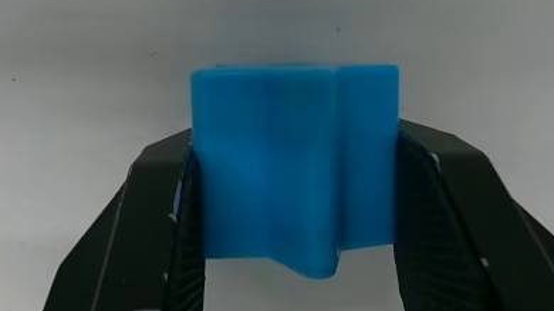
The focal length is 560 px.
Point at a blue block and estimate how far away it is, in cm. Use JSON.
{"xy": [296, 175], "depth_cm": 7.9}
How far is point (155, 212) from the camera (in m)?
0.069
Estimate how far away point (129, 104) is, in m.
0.100
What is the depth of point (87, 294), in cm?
6.2
